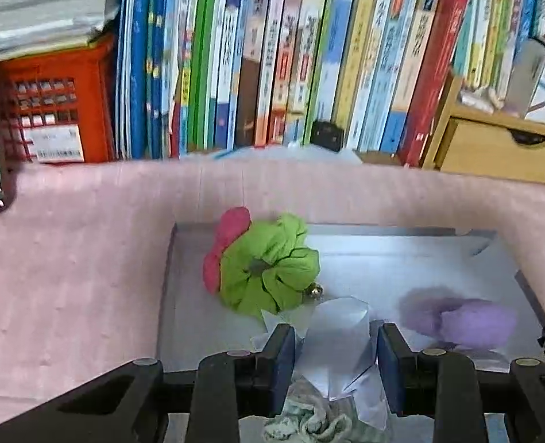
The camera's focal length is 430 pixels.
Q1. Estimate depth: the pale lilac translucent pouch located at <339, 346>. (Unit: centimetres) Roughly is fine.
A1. 13 cm.

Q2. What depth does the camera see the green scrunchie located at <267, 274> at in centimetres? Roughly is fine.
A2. 30 cm.

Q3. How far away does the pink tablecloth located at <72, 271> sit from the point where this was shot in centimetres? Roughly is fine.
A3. 33 cm.

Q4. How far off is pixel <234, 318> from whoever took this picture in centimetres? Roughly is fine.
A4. 31 cm.

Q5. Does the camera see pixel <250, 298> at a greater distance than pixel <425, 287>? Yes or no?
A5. No.

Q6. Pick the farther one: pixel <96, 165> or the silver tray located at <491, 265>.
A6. Pixel <96, 165>.

